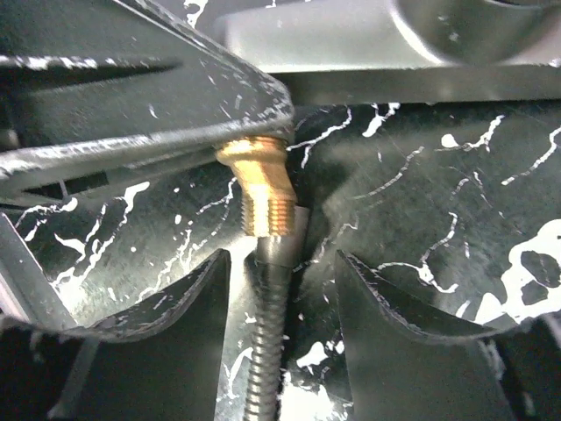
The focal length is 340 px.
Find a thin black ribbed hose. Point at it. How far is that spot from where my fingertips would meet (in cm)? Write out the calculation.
Where the fingertips would meet: pixel (279, 259), depth ≈ 14.9 cm
Thin black ribbed hose: pixel (264, 377), depth ≈ 14.7 cm
Ahead = object depth - fingertip depth = 14.7 - 14.9 = -0.2 cm
Right of the fingertips ≈ -0.7 cm
Down from the fingertips ≈ 5.1 cm
Total distance = √(ahead² + right² + down²) = √((-0.2)² + (-0.7)² + 5.1²) = 5.2 cm
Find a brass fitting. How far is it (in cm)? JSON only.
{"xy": [256, 158], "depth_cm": 11.2}
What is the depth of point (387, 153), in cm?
15.3
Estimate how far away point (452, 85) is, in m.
0.119
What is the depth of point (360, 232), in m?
0.153
